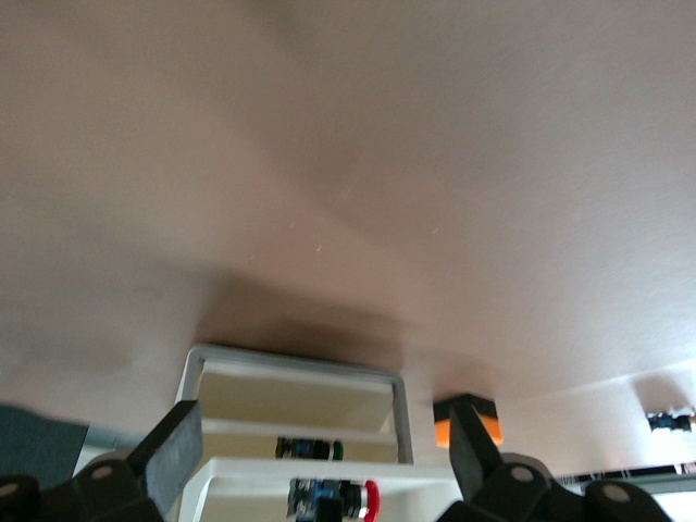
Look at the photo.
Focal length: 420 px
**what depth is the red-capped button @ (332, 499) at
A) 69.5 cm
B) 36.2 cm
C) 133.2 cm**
B

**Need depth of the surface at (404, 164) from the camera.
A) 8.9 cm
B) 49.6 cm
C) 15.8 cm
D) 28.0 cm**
D

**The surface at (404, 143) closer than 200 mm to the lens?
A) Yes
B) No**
B

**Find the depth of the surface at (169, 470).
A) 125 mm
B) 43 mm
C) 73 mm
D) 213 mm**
A

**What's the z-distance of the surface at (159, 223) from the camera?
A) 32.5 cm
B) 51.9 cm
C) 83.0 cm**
A

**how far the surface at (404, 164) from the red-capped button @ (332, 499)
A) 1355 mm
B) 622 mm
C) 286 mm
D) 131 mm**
C

